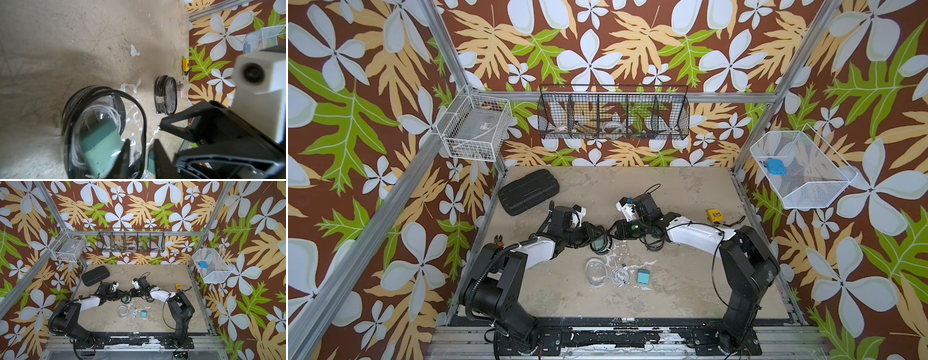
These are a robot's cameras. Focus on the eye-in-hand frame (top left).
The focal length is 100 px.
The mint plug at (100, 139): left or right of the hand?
Left.

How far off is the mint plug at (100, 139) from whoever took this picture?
Approx. 10.9 cm.

